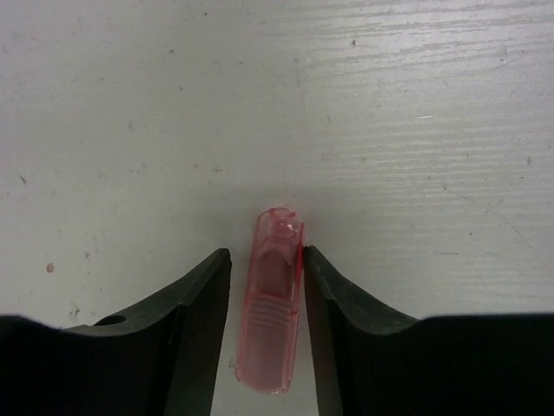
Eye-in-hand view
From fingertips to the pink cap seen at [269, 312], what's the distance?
1.0 inches
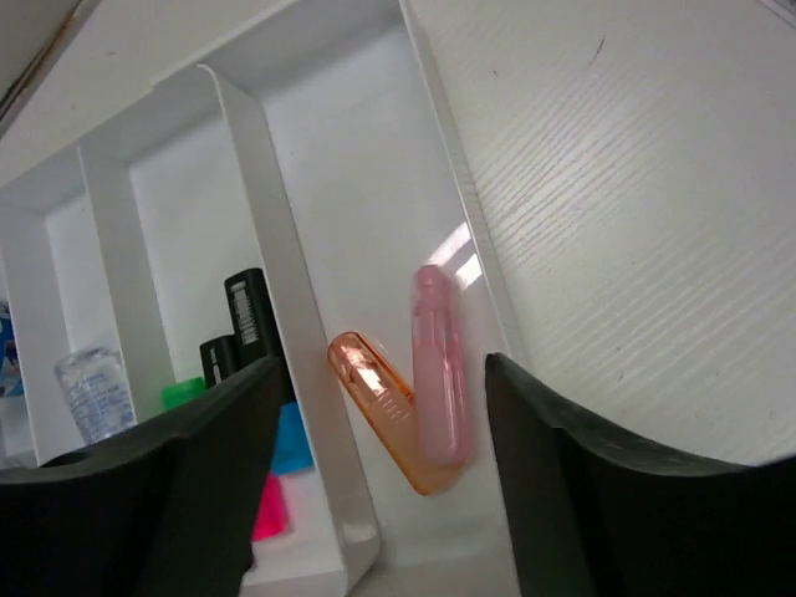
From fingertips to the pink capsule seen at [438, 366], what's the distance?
2.9 inches
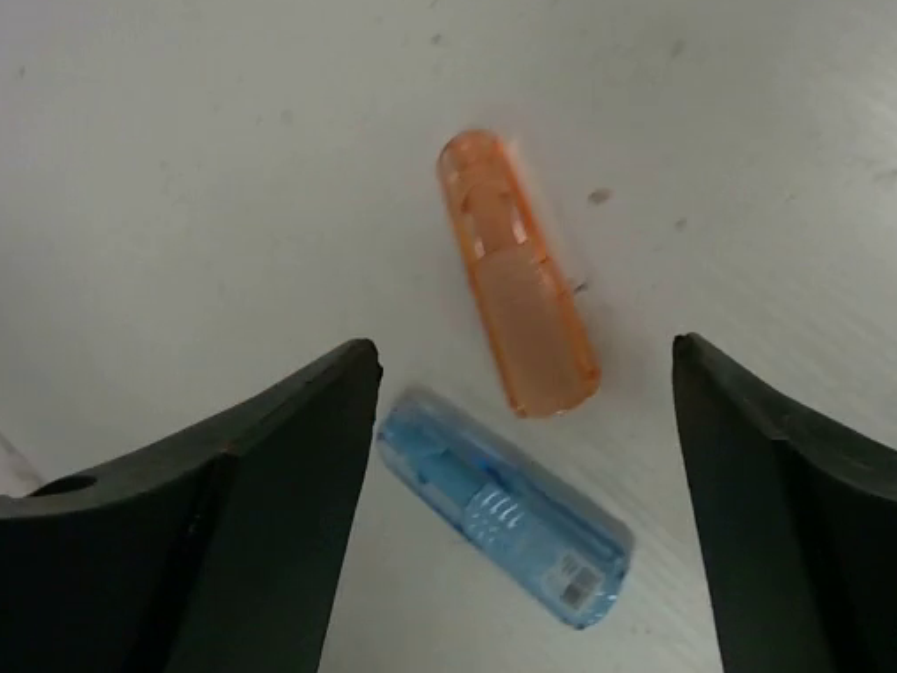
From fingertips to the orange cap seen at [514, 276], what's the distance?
1.9 inches
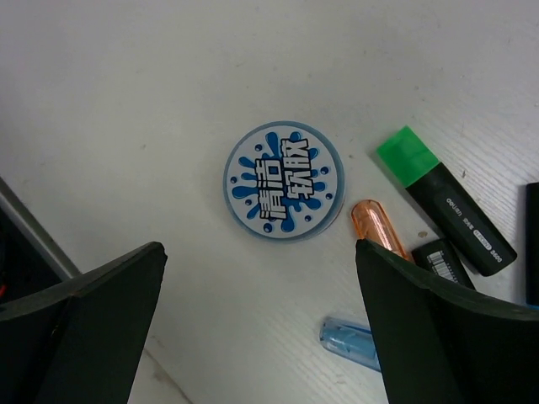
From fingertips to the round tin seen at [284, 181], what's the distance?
1.5 inches
